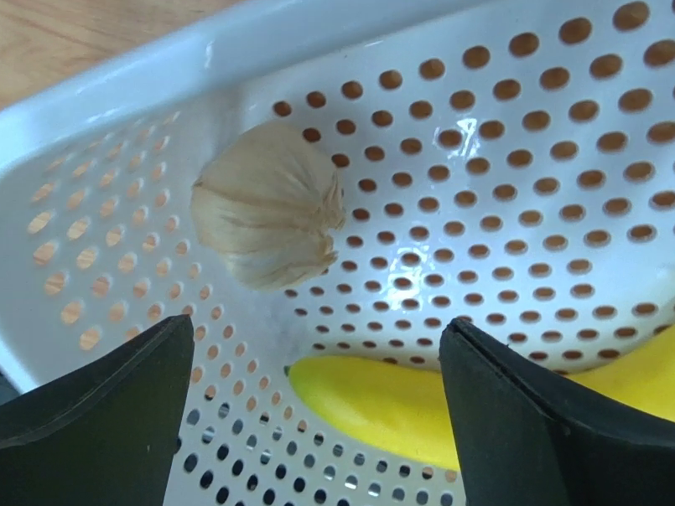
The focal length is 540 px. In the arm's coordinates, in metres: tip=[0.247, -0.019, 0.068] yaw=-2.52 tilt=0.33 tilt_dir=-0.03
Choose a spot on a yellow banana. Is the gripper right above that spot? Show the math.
Yellow banana: at (394, 408)
Going straight down, the gripper lands at: (351, 228)
Error right in the picture ~ 0.023 m
Error up in the picture ~ -0.067 m
Picture right, in the arm's axes = (cos(yaw), sin(yaw)) = (cos(-2.52), sin(-2.52)) = (-0.813, -0.582)
Picture up, in the arm's axes = (-sin(yaw), cos(yaw)) = (0.582, -0.813)
Move = error right * picture right + error up * picture up = 0.023 * (-0.813, -0.582) + (-0.067) * (0.582, -0.813) = (-0.058, 0.041) m
Goal = tip + move = (0.247, -0.019) + (-0.058, 0.041) = (0.189, 0.022) m
Length of the move = sqrt((-0.058)**2 + 0.041**2) = 0.071 m
Lined up (within 0.02 m)? 0.071 >= 0.02, so no
